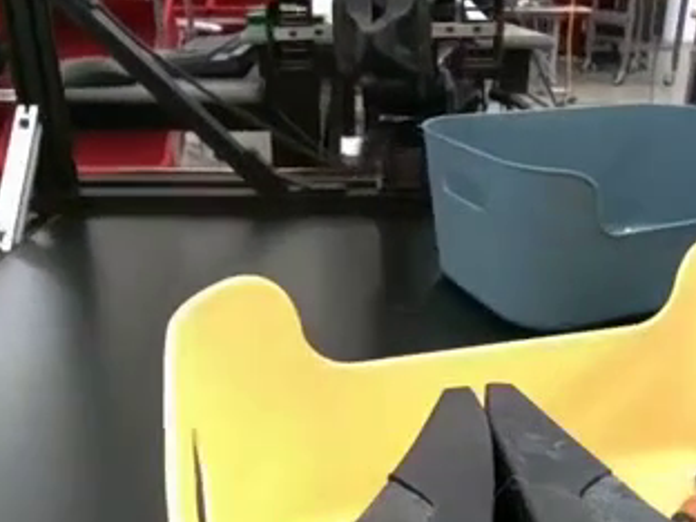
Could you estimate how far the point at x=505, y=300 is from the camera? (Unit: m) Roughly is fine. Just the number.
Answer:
0.49
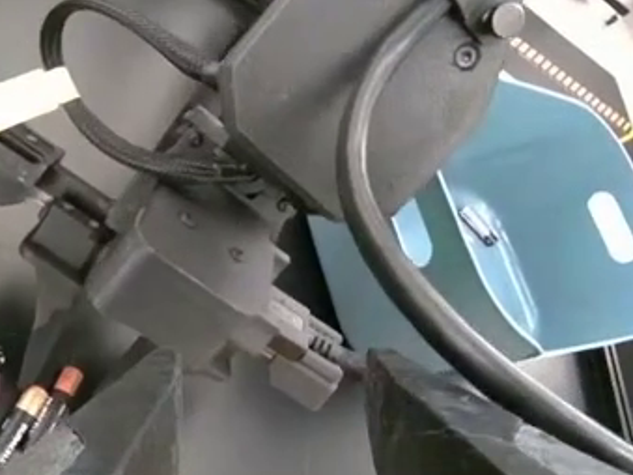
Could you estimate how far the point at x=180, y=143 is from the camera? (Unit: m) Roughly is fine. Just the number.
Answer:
0.21
